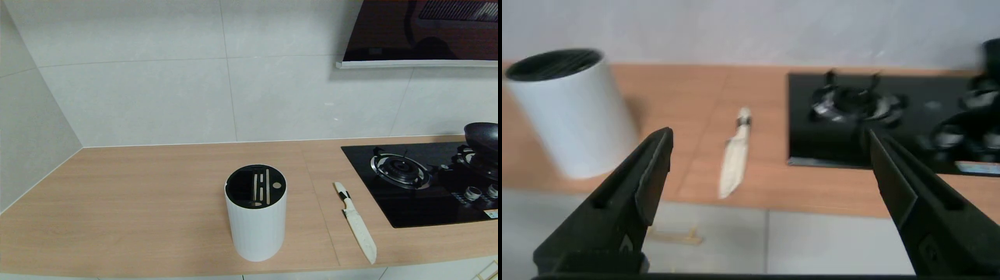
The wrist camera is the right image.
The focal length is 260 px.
From one end to the other, the holder at pixel x=572, y=108 is roughly 9.1 inches.
The width of the knife at pixel x=734, y=153 is 1.7 inches.
Given the knife at pixel x=734, y=153 and the holder at pixel x=572, y=108, the farther one from the lens is the knife.
